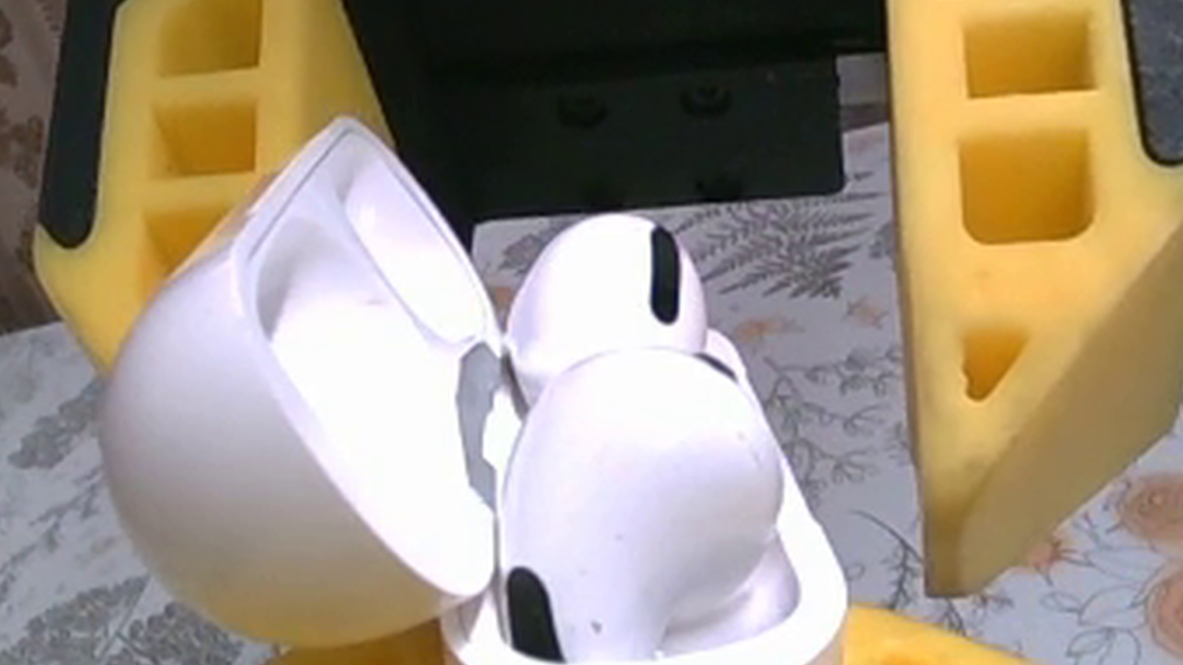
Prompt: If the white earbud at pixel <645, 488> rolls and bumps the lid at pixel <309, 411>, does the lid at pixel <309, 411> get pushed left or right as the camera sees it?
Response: Left.

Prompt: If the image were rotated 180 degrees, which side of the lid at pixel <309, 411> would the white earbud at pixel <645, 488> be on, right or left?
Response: Left.

